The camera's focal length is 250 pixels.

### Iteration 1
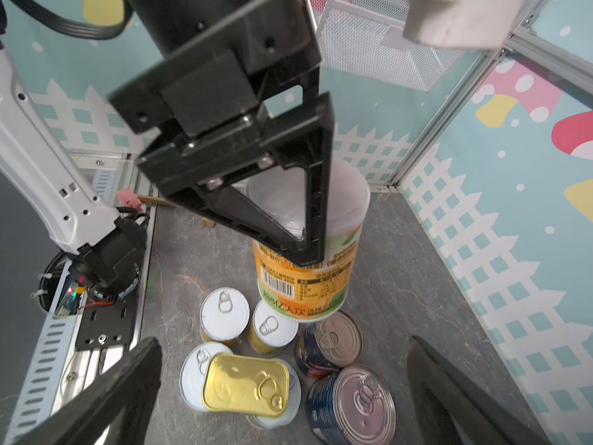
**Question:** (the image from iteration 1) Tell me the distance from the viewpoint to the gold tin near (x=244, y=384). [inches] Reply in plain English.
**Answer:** Looking through the camera, the gold tin near (x=244, y=384) is about 12 inches away.


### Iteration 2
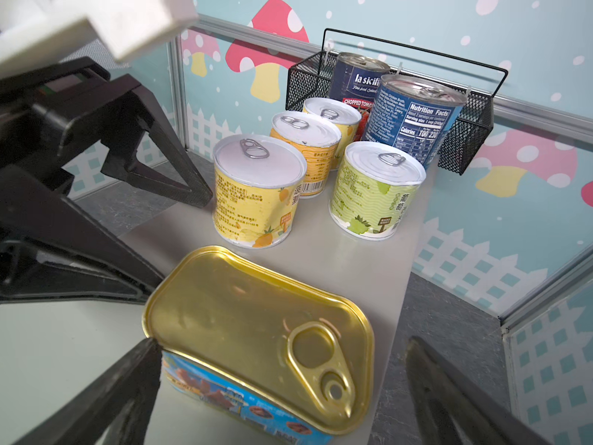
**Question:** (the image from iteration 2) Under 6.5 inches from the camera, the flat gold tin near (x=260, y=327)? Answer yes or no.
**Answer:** Yes

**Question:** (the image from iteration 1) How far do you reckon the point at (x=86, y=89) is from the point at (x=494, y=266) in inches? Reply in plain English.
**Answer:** The actual distance between the point at (x=86, y=89) and the point at (x=494, y=266) is close to 37 inches.

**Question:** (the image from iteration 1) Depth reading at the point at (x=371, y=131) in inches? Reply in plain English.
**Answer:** The z-distance from the camera to the point at (x=371, y=131) is 28 inches.

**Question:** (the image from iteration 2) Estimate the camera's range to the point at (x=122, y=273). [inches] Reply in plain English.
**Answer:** The depth at the point at (x=122, y=273) is 4 inches.

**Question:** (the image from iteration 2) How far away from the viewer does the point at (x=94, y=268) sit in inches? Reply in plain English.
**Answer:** The point at (x=94, y=268) sits 4 inches from the camera.

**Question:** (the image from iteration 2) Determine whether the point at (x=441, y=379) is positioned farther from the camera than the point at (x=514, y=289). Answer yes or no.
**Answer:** No

